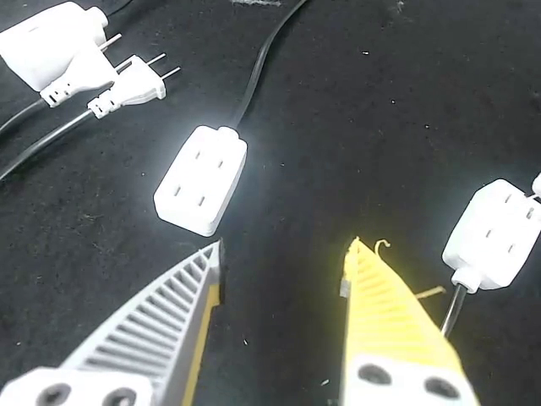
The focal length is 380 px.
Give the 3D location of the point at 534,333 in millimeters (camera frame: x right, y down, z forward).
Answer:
(132, 66, 184)

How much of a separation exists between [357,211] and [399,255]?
0.098 ft

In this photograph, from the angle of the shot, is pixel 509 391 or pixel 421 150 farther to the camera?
pixel 421 150

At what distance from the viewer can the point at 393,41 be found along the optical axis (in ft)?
0.853

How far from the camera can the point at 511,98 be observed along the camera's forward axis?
0.814ft

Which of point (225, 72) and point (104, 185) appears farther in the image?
point (225, 72)

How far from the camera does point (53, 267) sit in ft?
0.570

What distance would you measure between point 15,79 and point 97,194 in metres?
0.086

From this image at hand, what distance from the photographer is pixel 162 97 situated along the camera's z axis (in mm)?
217

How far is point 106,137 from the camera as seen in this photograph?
0.203 m

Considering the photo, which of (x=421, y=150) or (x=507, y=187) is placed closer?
(x=507, y=187)

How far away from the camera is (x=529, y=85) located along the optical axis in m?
0.255

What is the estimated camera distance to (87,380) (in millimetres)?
68

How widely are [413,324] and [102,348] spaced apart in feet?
0.228

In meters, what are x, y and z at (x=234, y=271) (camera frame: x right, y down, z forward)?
(-0.012, 0.035, 0.181)

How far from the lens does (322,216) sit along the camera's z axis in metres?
0.199

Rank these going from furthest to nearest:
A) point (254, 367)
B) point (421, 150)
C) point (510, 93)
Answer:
point (510, 93) → point (421, 150) → point (254, 367)

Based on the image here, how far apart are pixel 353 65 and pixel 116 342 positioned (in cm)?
22.0

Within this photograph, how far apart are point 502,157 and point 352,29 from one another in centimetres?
12.5

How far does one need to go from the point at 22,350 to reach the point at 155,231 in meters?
0.072

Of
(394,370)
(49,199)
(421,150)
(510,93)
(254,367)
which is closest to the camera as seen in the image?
(394,370)

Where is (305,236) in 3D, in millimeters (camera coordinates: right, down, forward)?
(22, 20, 193)

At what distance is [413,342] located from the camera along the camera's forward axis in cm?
8.5
